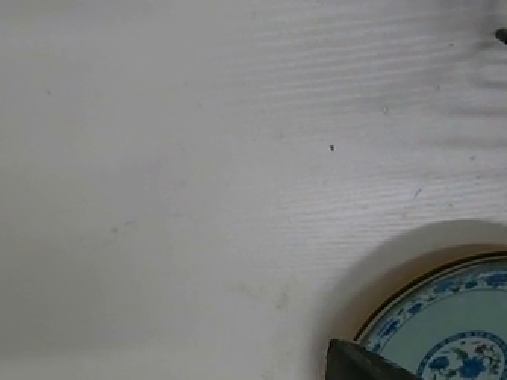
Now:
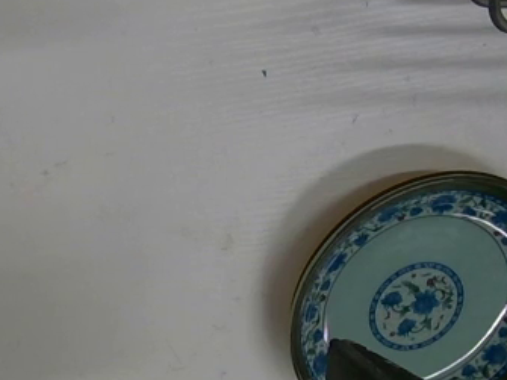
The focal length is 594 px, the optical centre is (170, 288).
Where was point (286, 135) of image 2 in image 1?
[348, 206]
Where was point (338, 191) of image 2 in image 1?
[394, 260]
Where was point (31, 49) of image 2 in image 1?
[109, 117]
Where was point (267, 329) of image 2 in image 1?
out of view
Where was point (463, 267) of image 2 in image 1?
out of view
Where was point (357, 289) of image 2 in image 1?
[406, 353]
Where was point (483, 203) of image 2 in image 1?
out of view
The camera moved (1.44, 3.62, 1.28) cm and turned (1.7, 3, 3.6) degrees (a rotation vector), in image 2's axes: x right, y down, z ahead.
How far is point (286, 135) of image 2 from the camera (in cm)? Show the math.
In image 1: (348, 206)
Lens distortion: small
Without the rotation = (348, 206) rotated by (-1.7, -3, -3.6) degrees = (309, 215)
Shift in y = 215 - 135 = 80 px
Pixels from centre = 215 - 288 = -73 px
Depth = (focal length * move down - pixels from centre * move ahead) / shift = (594 * 3.62 - (-73) * 1.28) / 80 = (2150.28 - (-93.44)) / 80 = 2243.72 / 80 = 28.0 cm
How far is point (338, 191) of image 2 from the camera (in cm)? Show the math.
In image 1: (394, 260)
Lens distortion: small
Without the rotation = (394, 260) rotated by (-1.7, -3, -3.6) degrees = (357, 265)
Shift in y = 265 - 191 = 74 px
Pixels from centre = 265 - 288 = -23 px
Depth = (focal length * move down - pixels from centre * move ahead) / shift = (594 * 3.62 - (-23) * 1.28) / 74 = (2150.28 - (-29.44)) / 74 = 2179.72 / 74 = 29.5 cm
